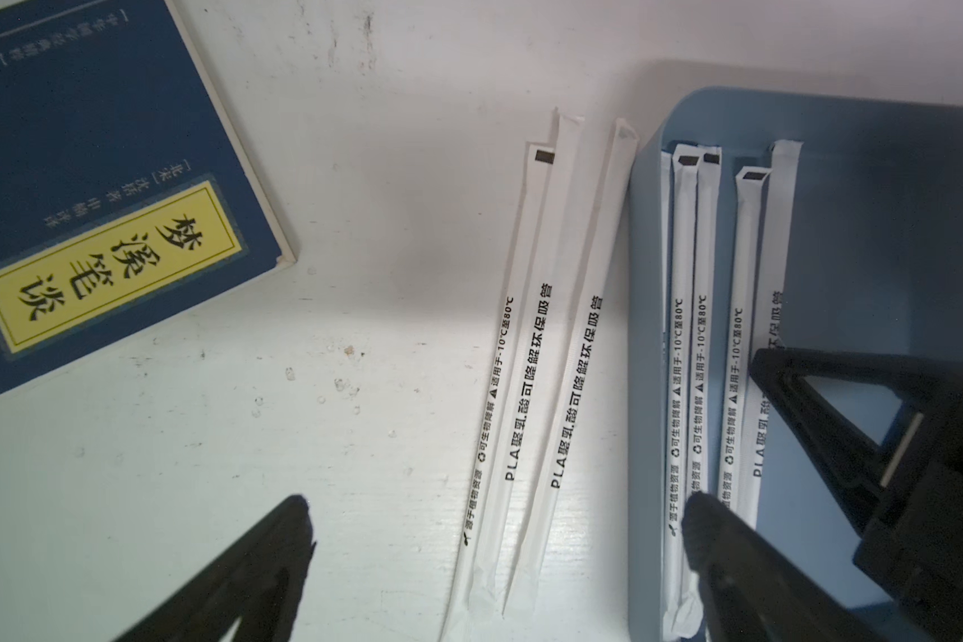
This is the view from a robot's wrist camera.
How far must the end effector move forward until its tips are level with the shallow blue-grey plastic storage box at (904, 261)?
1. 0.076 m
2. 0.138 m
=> 2. 0.138 m
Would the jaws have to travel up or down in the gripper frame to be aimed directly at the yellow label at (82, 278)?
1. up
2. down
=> 1. up
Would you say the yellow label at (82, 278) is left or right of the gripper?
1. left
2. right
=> 1. left
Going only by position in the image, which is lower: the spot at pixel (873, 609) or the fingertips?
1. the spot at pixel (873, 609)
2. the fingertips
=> 1. the spot at pixel (873, 609)
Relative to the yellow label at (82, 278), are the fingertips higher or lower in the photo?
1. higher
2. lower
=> 2. lower
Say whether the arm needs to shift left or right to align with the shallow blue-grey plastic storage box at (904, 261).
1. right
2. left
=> 1. right
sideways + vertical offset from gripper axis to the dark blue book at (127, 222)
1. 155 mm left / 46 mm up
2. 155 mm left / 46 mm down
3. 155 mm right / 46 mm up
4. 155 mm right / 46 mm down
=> 1. 155 mm left / 46 mm up
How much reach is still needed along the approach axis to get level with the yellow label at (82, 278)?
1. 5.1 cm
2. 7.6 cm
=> 2. 7.6 cm
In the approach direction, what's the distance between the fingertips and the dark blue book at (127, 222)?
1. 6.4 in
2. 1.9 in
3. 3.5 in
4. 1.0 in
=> 3. 3.5 in
